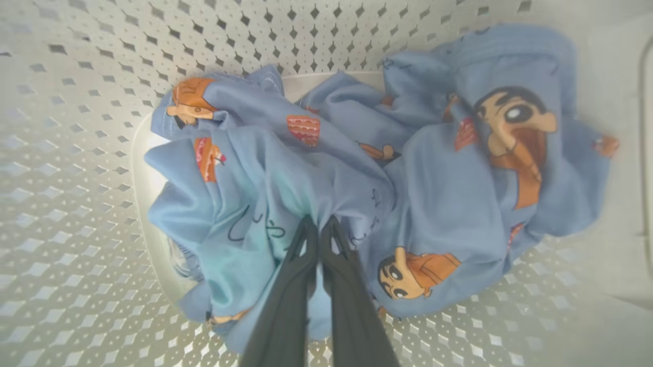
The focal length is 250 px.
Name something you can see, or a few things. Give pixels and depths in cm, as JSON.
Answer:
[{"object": "clothes", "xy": [438, 204], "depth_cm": 10.3}]

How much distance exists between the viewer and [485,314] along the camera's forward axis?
0.470 feet

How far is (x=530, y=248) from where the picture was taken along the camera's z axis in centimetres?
13.6

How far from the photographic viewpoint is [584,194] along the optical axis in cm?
9.6

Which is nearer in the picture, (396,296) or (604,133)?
(604,133)

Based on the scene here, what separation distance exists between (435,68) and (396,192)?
0.217ft

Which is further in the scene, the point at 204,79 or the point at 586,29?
the point at 204,79

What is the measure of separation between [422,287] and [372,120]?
95 millimetres

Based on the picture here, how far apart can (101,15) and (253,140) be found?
0.275 ft

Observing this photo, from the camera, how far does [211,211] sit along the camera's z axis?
3.89 inches

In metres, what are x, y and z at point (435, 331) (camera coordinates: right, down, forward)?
(0.067, 0.093, 0.150)

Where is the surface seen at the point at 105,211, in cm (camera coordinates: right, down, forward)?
(-13.1, 2.0, 14.8)

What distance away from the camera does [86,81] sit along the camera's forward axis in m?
0.125

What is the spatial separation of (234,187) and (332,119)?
0.081m

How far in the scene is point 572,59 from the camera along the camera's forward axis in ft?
0.296

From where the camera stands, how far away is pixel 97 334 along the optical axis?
5.03 inches

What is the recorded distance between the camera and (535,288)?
13.0cm
